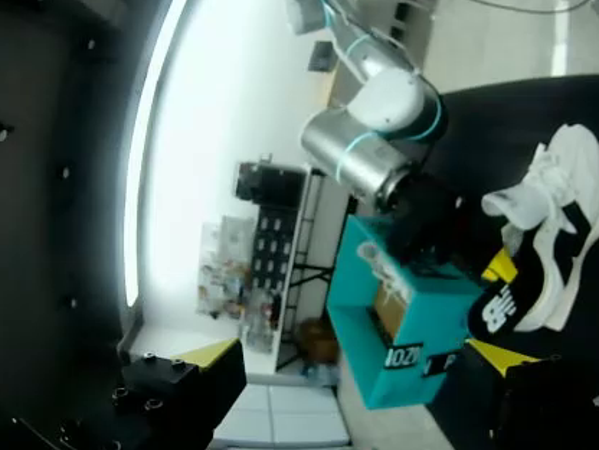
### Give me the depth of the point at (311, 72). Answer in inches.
It's about 114.1 in away.

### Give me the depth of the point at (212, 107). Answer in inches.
It's about 115.6 in away.

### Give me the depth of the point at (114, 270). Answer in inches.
It's about 119.3 in away.

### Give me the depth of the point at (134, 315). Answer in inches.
It's about 138.7 in away.

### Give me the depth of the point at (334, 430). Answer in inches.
It's about 103.0 in away.

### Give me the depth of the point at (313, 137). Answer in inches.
It's about 18.4 in away.

